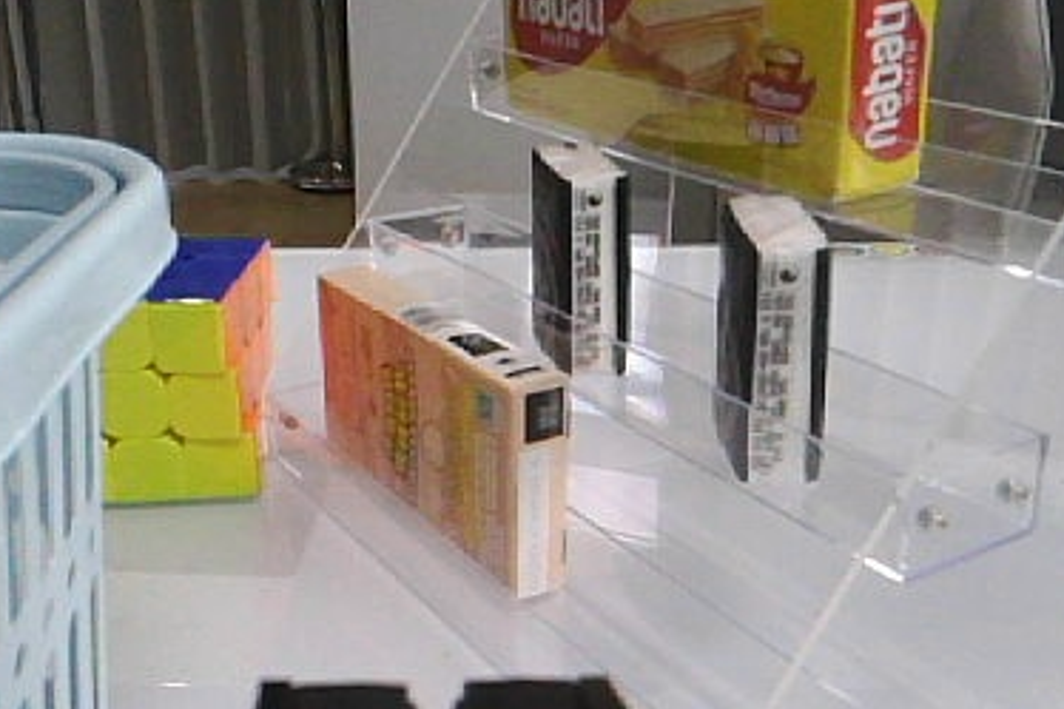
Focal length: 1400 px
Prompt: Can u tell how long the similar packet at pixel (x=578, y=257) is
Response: 7.9 cm

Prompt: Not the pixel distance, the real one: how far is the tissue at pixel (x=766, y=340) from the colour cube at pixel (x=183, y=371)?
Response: 24.6 cm

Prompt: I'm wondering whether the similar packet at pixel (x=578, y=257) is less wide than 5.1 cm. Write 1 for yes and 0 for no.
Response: 1

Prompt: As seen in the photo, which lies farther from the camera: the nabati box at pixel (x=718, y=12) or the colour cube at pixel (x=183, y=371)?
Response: The colour cube

